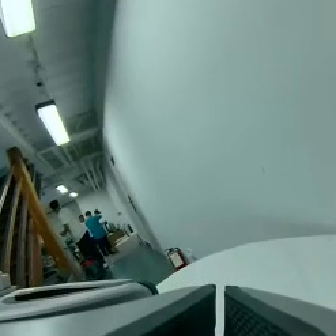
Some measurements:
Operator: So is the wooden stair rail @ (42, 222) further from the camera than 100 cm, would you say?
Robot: Yes
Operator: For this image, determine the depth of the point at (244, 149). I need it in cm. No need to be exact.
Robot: The point at (244, 149) sits about 64 cm away.
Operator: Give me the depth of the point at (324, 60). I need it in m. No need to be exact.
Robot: Estimated at 0.32 m.
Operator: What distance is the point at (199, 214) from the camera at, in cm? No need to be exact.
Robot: 122 cm from the camera.
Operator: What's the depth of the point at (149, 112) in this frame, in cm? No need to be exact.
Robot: The depth is 129 cm.
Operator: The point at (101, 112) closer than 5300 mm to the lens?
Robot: Yes
